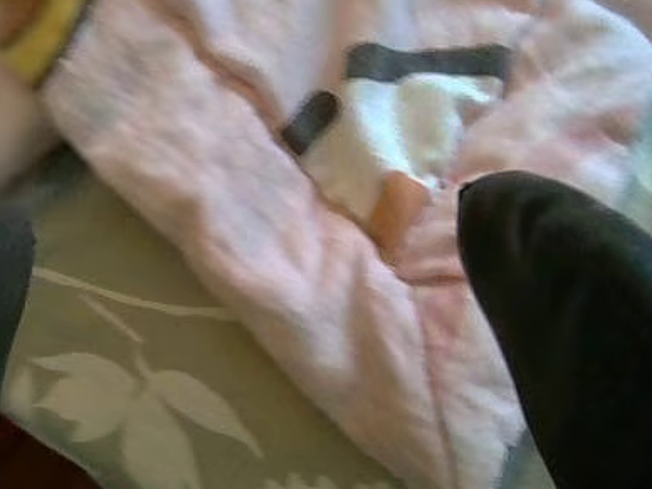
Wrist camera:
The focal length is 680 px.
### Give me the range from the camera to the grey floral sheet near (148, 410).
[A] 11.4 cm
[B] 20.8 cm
[B]

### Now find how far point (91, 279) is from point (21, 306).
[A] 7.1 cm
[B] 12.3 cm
[B]

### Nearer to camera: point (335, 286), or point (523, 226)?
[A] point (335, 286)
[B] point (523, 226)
[B]

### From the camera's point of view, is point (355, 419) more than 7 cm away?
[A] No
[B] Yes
[B]

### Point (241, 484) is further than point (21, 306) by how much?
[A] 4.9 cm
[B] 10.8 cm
[B]

